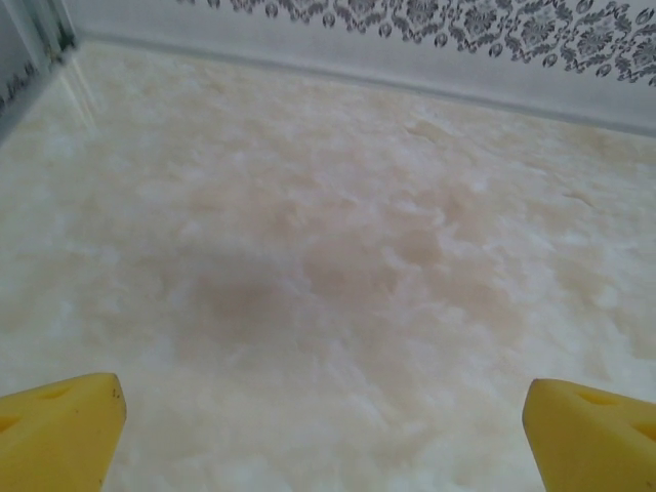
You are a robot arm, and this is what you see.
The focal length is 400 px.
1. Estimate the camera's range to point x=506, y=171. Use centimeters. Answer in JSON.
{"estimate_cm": 38.4}
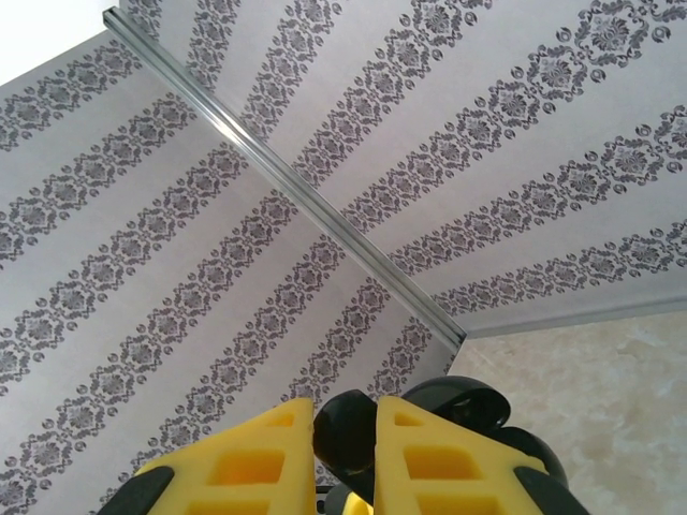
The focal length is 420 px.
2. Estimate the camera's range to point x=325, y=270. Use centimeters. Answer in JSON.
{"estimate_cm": 87.0}
